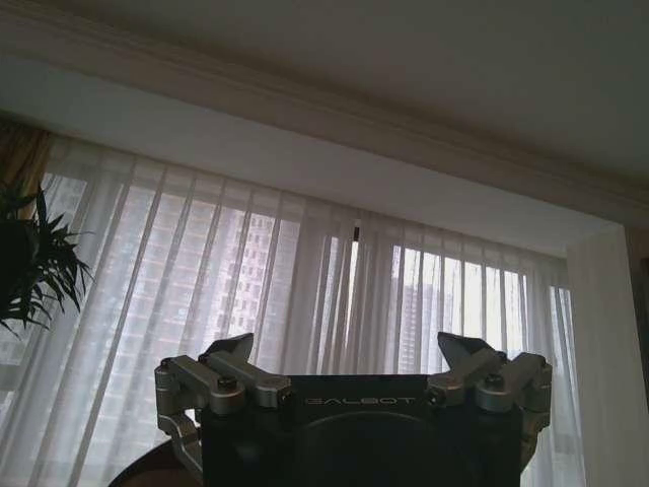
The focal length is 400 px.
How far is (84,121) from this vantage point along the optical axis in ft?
6.573

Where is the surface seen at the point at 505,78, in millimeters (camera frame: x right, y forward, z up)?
(745, 1653, 699)

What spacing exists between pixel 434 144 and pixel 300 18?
86.9 centimetres

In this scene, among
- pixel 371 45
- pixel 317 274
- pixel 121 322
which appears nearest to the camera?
pixel 371 45

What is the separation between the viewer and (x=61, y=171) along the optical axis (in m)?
2.306

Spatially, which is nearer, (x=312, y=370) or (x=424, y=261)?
(x=312, y=370)

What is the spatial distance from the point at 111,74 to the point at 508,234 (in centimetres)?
239.4

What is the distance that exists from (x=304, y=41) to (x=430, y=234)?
67.97 inches

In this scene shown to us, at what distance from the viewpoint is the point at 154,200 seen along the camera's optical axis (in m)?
2.396

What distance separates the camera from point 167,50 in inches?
66.87

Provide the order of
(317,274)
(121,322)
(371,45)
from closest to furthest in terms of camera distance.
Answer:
(371,45)
(121,322)
(317,274)

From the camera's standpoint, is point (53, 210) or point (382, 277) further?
point (382, 277)

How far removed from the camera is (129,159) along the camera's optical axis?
7.905 feet

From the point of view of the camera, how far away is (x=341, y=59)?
167.4cm

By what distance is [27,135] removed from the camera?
2.157 metres

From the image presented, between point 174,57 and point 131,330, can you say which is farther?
point 131,330

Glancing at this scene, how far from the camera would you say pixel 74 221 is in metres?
2.262

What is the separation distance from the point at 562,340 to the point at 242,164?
2.601m

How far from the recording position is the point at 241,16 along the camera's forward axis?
153.9 cm

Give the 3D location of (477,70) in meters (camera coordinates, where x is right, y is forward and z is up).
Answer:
(0.621, 1.637, 0.726)

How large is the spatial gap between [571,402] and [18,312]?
10.839ft

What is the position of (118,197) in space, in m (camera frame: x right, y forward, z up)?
(-1.227, 2.356, 0.295)

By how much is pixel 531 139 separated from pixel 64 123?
7.841 ft
